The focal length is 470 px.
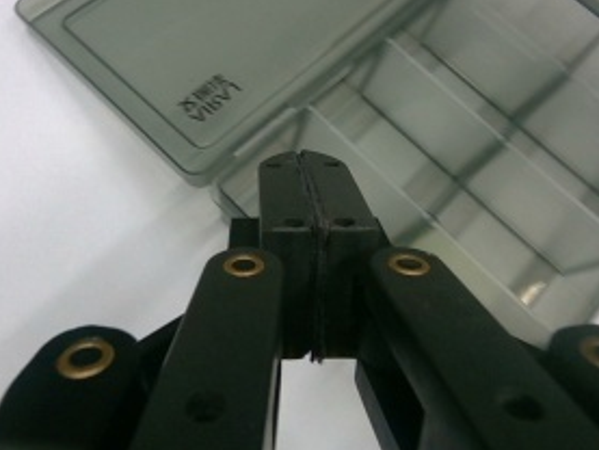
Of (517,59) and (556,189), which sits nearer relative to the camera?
(556,189)

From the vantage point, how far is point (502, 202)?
0.22 meters

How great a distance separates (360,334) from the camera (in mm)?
89

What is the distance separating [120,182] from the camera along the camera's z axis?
20.5cm

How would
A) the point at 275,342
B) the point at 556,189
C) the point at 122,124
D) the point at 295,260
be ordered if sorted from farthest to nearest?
the point at 122,124 > the point at 556,189 > the point at 295,260 > the point at 275,342

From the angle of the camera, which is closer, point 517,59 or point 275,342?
point 275,342

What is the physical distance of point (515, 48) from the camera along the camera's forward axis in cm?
21.5

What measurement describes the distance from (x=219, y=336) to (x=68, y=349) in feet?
0.07

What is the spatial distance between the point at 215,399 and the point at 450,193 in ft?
0.64

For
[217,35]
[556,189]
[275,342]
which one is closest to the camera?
[275,342]

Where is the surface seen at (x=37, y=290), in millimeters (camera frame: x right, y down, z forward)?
(-108, 27, 186)

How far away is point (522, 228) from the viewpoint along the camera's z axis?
221mm

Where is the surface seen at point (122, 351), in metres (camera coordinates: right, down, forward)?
(-0.024, 0.017, 0.061)

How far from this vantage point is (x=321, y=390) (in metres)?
0.19

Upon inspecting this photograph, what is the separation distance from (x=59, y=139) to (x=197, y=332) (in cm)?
18.3

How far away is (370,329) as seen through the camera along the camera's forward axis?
0.08m

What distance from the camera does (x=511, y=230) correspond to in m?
0.23

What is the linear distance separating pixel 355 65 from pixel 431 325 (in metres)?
0.15

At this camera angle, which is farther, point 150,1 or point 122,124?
point 150,1

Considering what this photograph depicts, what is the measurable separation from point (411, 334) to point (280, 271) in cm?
2.2

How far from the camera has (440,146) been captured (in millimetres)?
221

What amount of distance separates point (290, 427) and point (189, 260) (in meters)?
0.08

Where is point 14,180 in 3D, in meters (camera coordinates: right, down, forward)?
(-0.126, -0.020, 0.198)
